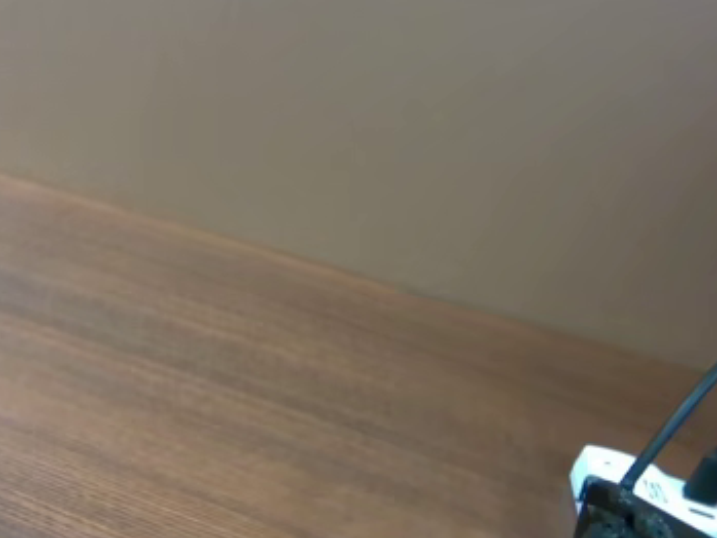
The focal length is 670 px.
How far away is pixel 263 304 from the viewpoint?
20.87 inches

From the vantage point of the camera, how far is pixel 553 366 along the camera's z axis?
564mm

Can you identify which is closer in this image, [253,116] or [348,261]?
[253,116]

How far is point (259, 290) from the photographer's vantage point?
55.0 cm

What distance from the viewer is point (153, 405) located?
38.2cm

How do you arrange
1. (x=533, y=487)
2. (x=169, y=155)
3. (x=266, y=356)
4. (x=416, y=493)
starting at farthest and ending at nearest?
(x=169, y=155) > (x=266, y=356) > (x=533, y=487) > (x=416, y=493)

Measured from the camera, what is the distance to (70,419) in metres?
0.351

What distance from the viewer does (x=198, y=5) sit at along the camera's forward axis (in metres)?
0.551

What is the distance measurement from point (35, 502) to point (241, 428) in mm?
125

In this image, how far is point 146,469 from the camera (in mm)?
336

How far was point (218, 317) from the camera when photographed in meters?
0.492

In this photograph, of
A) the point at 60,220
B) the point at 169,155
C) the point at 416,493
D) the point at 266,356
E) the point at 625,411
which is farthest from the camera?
the point at 169,155

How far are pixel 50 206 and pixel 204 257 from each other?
0.159 meters

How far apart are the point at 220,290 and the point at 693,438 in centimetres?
36.7

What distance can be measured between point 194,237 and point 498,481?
342 mm

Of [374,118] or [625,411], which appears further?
[374,118]

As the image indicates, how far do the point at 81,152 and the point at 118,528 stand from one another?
0.421 m

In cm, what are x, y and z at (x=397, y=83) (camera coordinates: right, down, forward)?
(3.0, -15.4, 56.2)

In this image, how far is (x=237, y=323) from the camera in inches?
19.38

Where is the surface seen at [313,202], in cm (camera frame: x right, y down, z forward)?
(-4.3, -6.1, 60.9)

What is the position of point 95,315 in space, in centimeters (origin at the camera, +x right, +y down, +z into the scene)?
(-18.5, 3.3, 44.8)

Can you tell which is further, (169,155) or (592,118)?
(169,155)

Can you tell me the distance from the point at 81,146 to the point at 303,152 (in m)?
0.217
